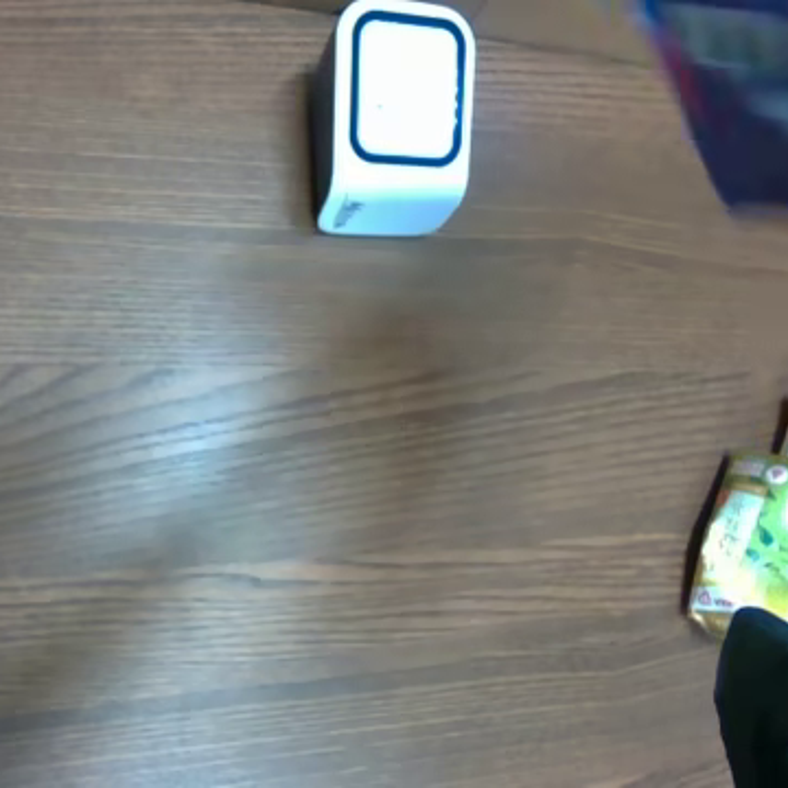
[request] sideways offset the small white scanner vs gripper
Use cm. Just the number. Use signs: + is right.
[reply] 3.6
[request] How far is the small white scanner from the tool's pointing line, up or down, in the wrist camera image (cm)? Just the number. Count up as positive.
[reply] 5.8
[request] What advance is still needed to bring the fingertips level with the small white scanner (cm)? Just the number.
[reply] 38.9
